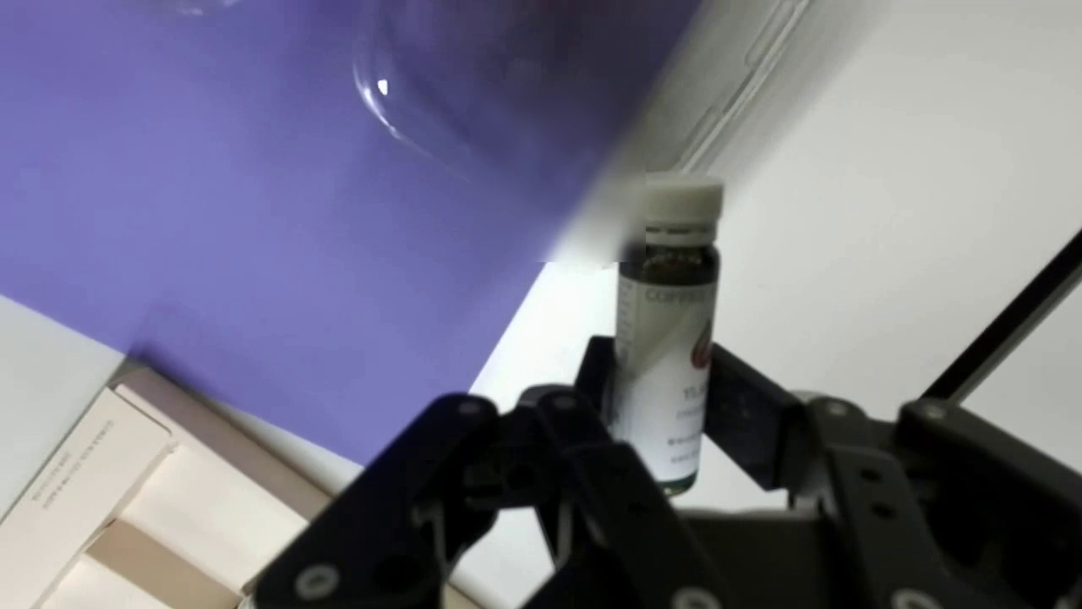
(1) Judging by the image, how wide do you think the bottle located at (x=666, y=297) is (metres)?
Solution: About 0.023 metres
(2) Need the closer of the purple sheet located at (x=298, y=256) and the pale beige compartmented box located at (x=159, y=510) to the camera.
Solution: The purple sheet
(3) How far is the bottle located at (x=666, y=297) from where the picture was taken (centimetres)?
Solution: About 14.3 centimetres
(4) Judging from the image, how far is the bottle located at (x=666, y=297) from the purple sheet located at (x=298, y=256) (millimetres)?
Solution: About 192 millimetres
